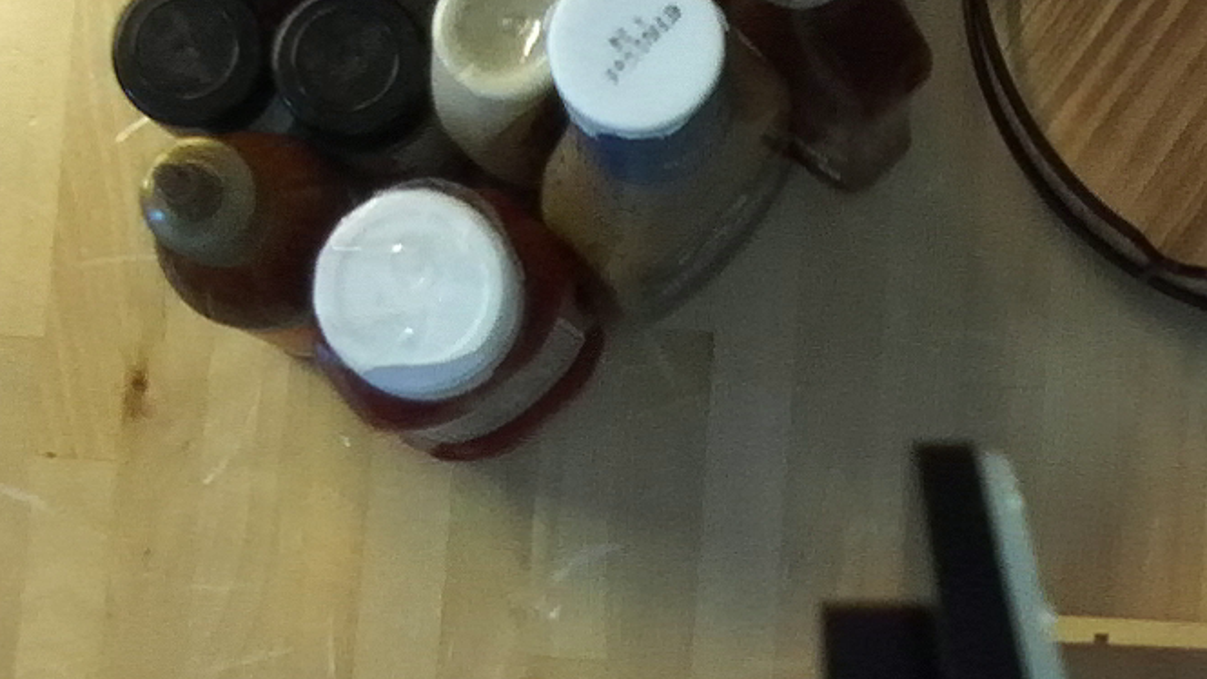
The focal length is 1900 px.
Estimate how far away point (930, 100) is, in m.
0.649
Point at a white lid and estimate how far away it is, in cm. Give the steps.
Pixel: (414, 282)
Endpoints: (343, 219), (493, 369)
Size in pixels = √((493 - 343)² + (369 - 219)²) = 212 px
Actual size ≈ 5.5 cm
Depth = focal length × actual size / size in pixels = 1900 × 5.5 / 212 = 49.3 cm
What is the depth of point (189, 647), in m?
0.640
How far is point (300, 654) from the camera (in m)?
0.639
